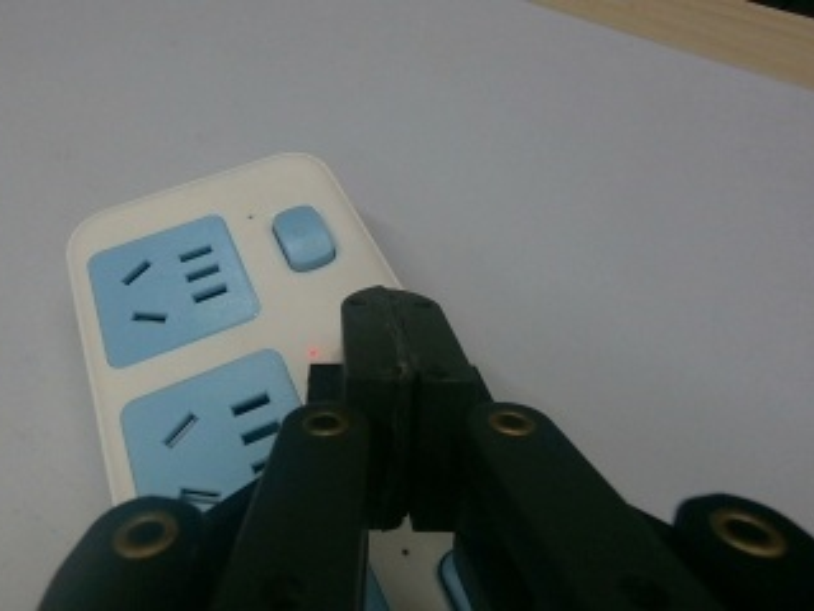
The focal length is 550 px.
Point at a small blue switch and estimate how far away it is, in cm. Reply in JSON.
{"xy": [303, 235], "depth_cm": 13.0}
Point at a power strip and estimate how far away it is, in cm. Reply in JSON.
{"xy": [217, 268], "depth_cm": 12.9}
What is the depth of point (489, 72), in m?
0.211
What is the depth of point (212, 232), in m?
0.134
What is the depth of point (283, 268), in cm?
12.7
